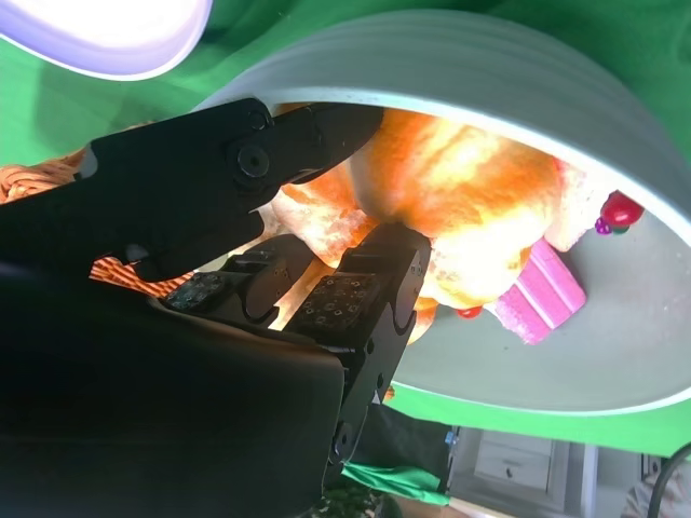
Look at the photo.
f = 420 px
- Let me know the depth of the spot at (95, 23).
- roughly 19.7 centimeters
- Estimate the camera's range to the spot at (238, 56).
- roughly 19.5 centimeters
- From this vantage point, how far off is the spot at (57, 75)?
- roughly 25.6 centimeters
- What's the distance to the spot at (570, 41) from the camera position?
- roughly 14.5 centimeters
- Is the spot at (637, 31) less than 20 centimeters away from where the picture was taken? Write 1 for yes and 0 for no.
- 1
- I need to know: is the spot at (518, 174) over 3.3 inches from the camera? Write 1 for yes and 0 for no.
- 1
